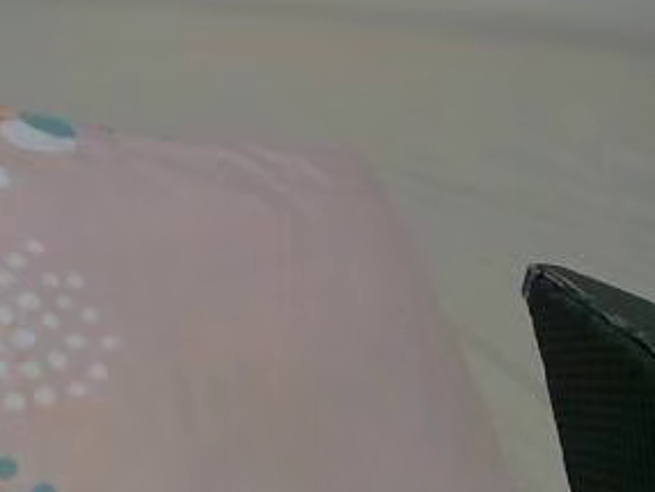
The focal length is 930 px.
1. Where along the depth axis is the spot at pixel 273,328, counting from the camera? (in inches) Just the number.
15.7
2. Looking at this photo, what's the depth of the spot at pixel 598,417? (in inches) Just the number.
4.0
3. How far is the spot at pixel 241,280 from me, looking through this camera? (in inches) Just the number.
15.8
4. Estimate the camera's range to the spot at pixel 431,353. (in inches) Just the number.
18.6
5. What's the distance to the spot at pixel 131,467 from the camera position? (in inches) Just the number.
12.2
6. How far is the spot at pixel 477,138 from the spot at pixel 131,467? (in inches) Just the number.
23.0
